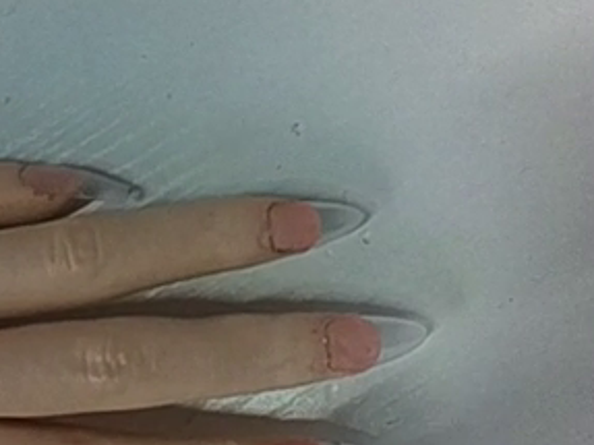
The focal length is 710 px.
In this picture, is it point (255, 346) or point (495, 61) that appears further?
point (495, 61)

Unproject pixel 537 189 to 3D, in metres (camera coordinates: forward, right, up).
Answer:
(0.146, 0.051, 0.007)

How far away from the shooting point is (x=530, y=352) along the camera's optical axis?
5.58 inches

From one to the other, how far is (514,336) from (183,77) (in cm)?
9.2

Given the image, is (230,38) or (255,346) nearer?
(255,346)

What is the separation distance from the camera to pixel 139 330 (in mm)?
126

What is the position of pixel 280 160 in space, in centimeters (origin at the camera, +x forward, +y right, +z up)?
(15.3, -0.4, 1.3)

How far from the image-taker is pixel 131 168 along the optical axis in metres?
0.157

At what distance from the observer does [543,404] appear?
5.52 inches

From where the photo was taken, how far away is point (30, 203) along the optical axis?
5.71 inches

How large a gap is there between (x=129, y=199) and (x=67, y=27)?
4.8 cm

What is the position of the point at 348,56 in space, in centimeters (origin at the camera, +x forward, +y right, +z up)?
(15.5, 1.2, 3.6)

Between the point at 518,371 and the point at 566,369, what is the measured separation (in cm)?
1.0

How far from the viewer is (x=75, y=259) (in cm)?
12.8

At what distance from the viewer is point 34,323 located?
129mm

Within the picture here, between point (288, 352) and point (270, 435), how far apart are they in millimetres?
20

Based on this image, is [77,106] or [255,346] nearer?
[255,346]

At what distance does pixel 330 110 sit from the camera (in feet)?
0.504

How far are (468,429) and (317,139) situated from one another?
0.069m

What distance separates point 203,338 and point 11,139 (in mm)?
75

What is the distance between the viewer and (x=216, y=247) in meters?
0.134
